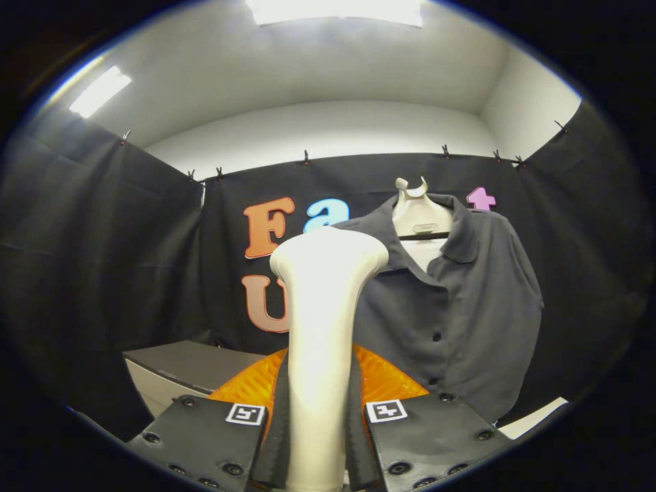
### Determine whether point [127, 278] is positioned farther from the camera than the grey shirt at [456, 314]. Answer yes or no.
Yes.

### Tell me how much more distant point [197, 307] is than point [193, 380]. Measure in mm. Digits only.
685

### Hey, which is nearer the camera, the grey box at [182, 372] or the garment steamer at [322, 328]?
garment steamer

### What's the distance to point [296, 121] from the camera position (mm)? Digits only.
1794

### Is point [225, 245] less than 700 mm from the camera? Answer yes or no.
No.

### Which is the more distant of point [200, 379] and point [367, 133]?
point [367, 133]

